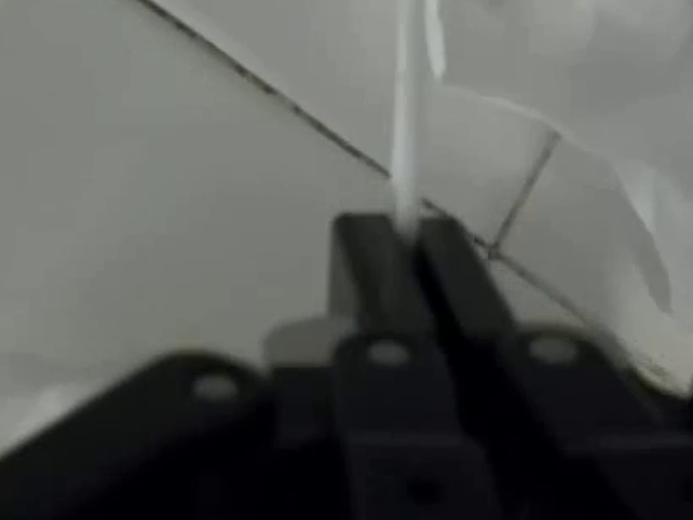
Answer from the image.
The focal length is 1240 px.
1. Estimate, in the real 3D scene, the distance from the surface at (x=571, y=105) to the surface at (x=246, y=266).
Roughly 7.1 centimeters in a straight line.
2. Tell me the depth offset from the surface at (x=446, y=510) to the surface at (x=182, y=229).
My estimate is 12.5 centimeters.
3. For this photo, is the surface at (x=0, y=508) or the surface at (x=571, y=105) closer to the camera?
That's the surface at (x=0, y=508).
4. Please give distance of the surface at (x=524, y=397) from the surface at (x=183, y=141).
My estimate is 11.5 centimeters.
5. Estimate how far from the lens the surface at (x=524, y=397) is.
12.6 centimeters or so.
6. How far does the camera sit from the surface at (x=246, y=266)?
23.0 centimeters or so.
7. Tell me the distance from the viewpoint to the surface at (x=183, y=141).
The depth is 22.5 centimeters.
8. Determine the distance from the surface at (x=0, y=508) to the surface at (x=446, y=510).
About 3.6 centimeters apart.
